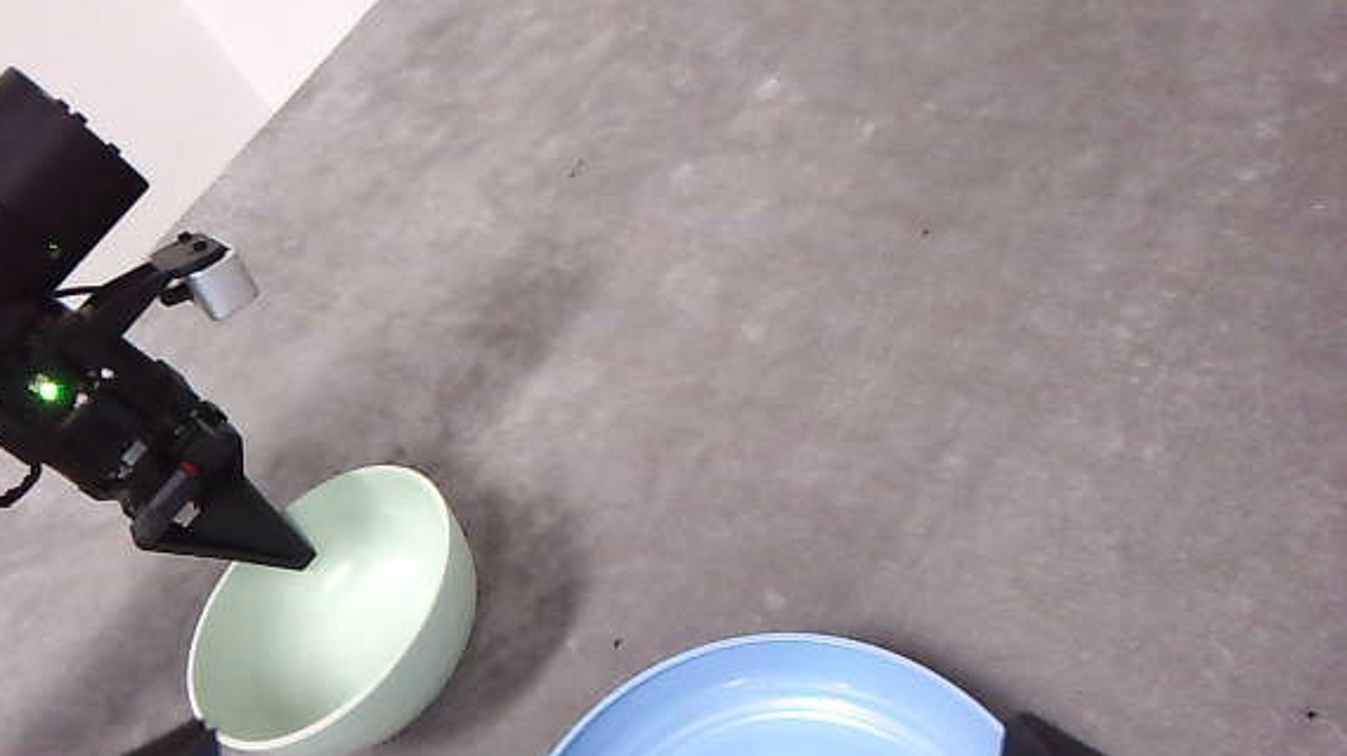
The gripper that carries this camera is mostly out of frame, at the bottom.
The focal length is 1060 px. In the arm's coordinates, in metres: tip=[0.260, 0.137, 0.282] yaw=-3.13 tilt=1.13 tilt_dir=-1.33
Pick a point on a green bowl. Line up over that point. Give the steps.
Green bowl: at (315, 662)
Going straight down, the gripper lands: below the image
Gap right in the image ~ -0.256 m
Gap up in the image ~ 0.201 m
Image right, in the arm's axes = (cos(yaw), sin(yaw)) = (cos(-3.13), sin(-3.13)) = (-1.000, -0.012)
Image up, in the arm's axes = (-sin(yaw), cos(yaw)) = (0.012, -1.000)
Move = gap right * image right + gap up * image up = -0.256 * (-1.000, -0.012) + 0.201 * (0.012, -1.000) = (0.258, -0.198) m
Goal = tip + move = (0.260, 0.137) + (0.258, -0.198) = (0.518, -0.061) m
Length of the move = sqrt(0.258**2 + (-0.198)**2) = 0.325 m
Lined up before moving (within 0.02 m)? 0.325 >= 0.02, so no
